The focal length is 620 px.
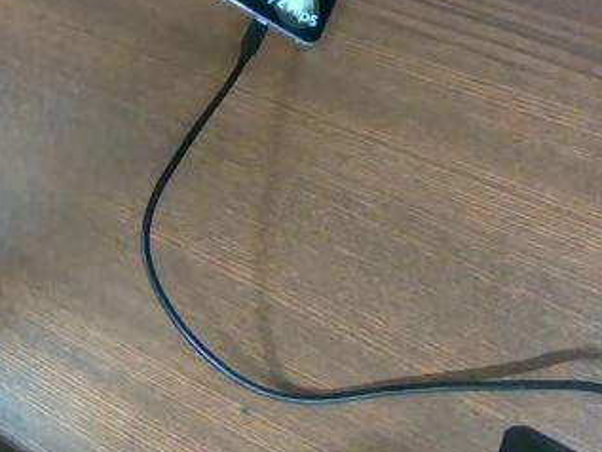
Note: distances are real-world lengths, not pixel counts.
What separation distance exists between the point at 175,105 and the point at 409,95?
0.138 m

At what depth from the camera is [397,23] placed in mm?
373

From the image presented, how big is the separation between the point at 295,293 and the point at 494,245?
0.105 meters

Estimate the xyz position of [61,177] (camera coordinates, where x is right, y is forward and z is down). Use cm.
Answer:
(-15.2, 37.3, -3.1)

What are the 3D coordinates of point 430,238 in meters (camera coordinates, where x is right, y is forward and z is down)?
(0.066, 0.341, 0.007)

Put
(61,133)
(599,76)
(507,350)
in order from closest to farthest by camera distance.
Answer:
1. (507,350)
2. (599,76)
3. (61,133)

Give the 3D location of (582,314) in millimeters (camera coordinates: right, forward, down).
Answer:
(135, 324, 43)

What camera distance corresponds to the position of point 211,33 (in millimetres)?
386

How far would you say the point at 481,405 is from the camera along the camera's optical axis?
318 mm

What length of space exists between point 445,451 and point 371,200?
0.133m

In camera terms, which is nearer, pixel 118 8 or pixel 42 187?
pixel 42 187

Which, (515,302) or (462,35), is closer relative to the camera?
(515,302)

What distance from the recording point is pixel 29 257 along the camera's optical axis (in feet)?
1.188

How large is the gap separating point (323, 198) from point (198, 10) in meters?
0.151

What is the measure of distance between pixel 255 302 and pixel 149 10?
0.206m

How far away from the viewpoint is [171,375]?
33.6 cm

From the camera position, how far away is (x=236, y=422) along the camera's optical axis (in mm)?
327

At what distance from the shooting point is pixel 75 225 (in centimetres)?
36.4

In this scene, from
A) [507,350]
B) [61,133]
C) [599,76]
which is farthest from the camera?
[61,133]

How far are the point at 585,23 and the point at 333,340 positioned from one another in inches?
8.65

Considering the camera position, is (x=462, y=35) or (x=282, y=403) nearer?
(x=282, y=403)

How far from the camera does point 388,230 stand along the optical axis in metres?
0.344

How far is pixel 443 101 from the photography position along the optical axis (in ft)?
1.174
